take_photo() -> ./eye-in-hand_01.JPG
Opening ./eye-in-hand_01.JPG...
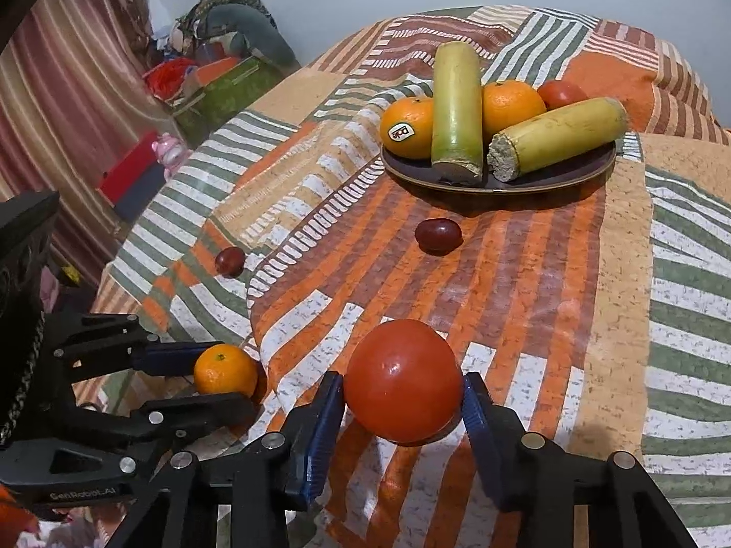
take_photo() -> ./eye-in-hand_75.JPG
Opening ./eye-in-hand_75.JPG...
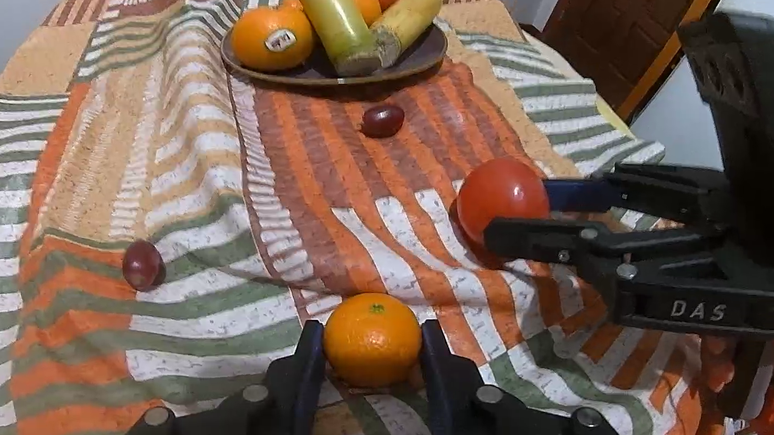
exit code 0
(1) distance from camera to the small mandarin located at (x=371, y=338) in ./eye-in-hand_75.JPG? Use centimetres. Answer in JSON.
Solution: {"answer_cm": 9.9}
